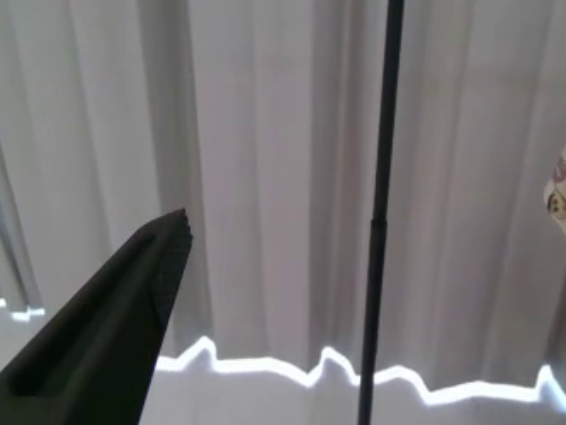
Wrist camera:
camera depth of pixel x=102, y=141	135 cm.
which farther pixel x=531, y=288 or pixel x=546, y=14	Pixel x=531, y=288.
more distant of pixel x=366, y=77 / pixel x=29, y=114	Pixel x=29, y=114.
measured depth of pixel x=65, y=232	150 cm.
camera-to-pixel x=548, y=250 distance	125 cm.
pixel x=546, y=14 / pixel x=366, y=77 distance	38 cm.
